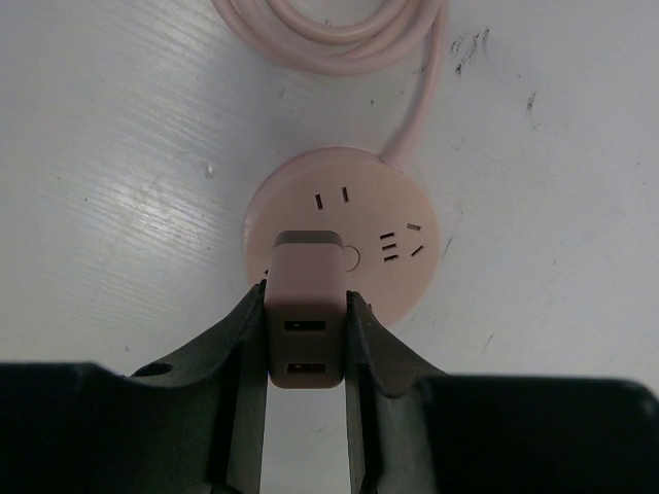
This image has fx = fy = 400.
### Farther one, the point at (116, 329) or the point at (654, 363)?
The point at (654, 363)

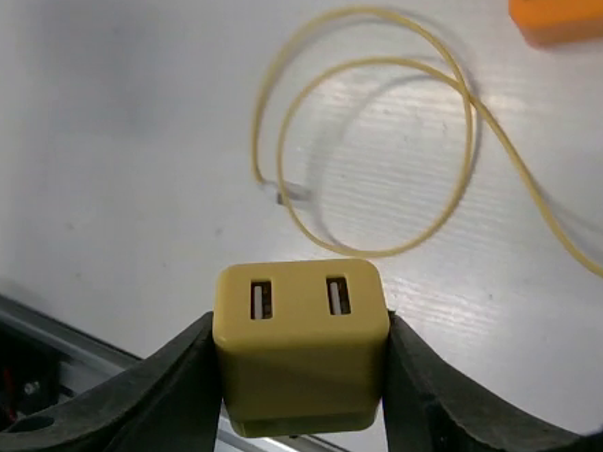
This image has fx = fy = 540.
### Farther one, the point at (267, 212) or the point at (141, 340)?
The point at (141, 340)

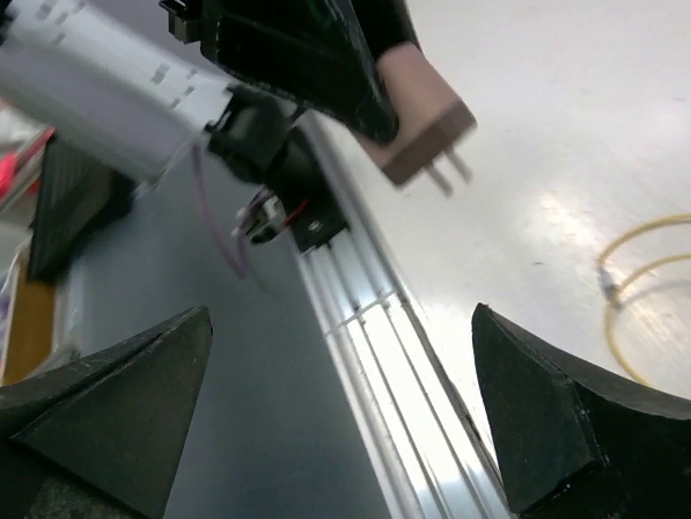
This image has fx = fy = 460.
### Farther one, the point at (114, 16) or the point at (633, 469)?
The point at (114, 16)

